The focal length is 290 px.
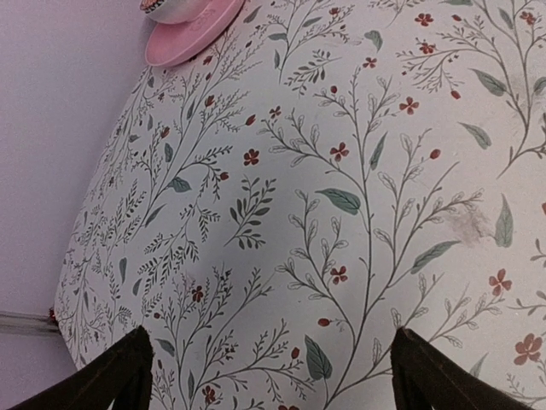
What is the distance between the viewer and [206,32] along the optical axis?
0.305m

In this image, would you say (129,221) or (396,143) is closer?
(396,143)

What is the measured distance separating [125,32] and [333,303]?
51.0 cm

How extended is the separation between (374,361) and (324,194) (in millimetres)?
118

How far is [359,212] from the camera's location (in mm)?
187

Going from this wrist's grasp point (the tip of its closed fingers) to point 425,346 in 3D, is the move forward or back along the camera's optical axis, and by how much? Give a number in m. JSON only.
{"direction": "back", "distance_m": 0.019}

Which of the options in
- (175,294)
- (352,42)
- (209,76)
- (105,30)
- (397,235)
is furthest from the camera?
(105,30)

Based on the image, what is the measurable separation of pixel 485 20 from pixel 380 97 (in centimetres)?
12.4

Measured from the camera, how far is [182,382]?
0.737 feet

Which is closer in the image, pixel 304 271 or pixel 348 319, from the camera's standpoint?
pixel 348 319

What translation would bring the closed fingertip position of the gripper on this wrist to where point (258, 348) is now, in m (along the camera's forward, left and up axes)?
(0.104, 0.010, -0.057)

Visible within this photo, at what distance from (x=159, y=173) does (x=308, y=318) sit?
0.231 metres

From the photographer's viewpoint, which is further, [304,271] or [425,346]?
[304,271]

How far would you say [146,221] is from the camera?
309mm

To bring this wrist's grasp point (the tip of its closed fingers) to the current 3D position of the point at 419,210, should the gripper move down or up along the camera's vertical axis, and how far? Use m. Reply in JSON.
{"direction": "up", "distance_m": 0.046}

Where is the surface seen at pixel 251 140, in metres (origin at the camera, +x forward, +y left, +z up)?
(0.254, 0.017, 0.054)

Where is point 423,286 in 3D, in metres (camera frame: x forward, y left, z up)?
(0.152, -0.091, -0.051)

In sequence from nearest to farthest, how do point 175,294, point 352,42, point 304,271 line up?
point 304,271 → point 352,42 → point 175,294

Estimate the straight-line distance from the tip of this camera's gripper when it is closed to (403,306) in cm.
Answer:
10.1

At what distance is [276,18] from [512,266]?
1.062ft

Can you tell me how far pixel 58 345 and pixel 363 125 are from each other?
2.062 ft

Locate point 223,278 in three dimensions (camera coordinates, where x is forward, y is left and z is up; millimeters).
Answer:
(231, 39, -63)

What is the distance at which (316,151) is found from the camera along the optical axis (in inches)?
8.51

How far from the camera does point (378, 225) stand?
0.582ft

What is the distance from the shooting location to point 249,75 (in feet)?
0.924

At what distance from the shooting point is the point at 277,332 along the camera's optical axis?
0.193 m

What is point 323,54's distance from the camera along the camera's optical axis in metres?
0.238
